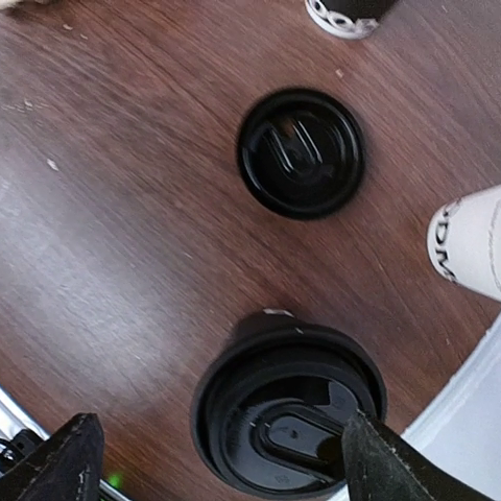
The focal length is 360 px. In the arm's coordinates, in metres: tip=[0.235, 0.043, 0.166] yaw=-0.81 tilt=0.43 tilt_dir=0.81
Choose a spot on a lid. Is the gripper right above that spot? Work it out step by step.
Lid: pixel (301, 159)
Going straight down, the gripper lands at: (224, 388)
Offset right in the image ≈ 0.054 m
Offset up in the image ≈ 0.117 m
Image right, in the arm's axes = (cos(yaw), sin(yaw)) = (cos(-0.81), sin(-0.81)) = (0.689, -0.724)
Image up, in the arm's axes = (-sin(yaw), cos(yaw)) = (0.724, 0.689)
Move = offset right · image right + offset up · image up = 0.054 · (0.689, -0.724) + 0.117 · (0.724, 0.689) = (0.122, 0.042) m
New position = tip + move = (0.235, 0.043) + (0.122, 0.042) = (0.357, 0.085) m
Distance to move = √(0.122² + 0.042²) = 0.129 m
Lined up (within 0.02 m)? 0.129 ≥ 0.02, so no
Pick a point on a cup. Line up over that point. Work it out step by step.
Cup: pixel (473, 232)
Going straight down, the gripper lands at: (224, 388)
Offset right in the image ≈ 0.153 m
Offset up in the image ≈ 0.062 m
Image right, in the arm's axes = (cos(yaw), sin(yaw)) = (cos(-0.81), sin(-0.81)) = (0.689, -0.724)
Image up, in the arm's axes = (-sin(yaw), cos(yaw)) = (0.724, 0.689)
Move = offset right · image right + offset up · image up = 0.153 · (0.689, -0.724) + 0.062 · (0.724, 0.689) = (0.150, -0.068) m
New position = tip + move = (0.235, 0.043) + (0.150, -0.068) = (0.385, -0.025) m
Distance to move = √(0.150² + (-0.068)²) = 0.165 m
Lined up already (within 0.02 m)? 0.165 ≥ 0.02, so no
